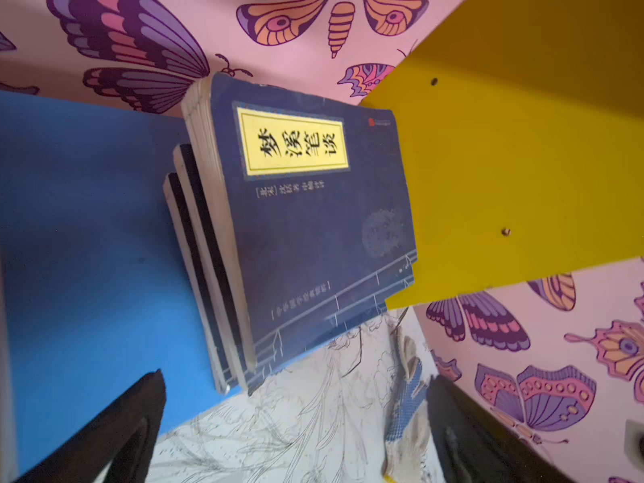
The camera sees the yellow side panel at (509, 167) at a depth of 21.0 centimetres.
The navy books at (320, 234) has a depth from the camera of 17.0 centimetres.
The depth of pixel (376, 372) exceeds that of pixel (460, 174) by 23.3 centimetres.
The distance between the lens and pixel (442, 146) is 23.9 centimetres.
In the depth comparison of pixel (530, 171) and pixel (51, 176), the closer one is pixel (51, 176).
